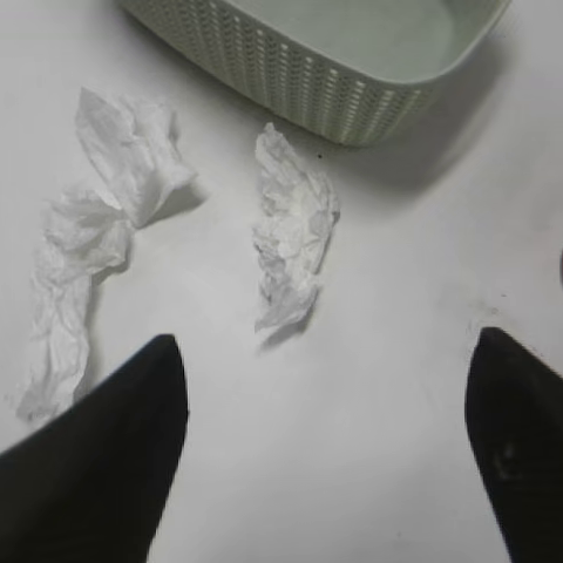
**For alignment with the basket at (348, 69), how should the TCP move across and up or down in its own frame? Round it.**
right 1 cm, then up 5 cm

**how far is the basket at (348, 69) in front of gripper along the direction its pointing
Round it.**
12 cm

